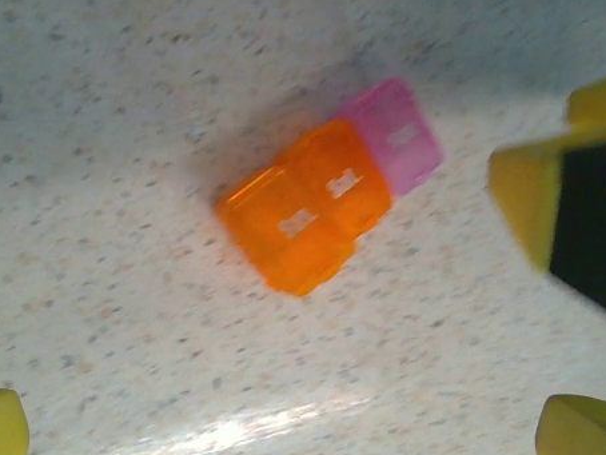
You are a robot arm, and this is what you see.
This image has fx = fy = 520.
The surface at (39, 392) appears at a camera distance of 16.7 centimeters.
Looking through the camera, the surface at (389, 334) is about 22.6 centimeters away.
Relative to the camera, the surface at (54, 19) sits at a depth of 16.3 centimeters.
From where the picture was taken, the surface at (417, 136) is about 20.1 centimeters away.
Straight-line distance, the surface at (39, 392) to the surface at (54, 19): 12.3 centimeters.
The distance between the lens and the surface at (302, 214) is 17.7 centimeters.
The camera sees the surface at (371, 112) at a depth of 19.2 centimeters.
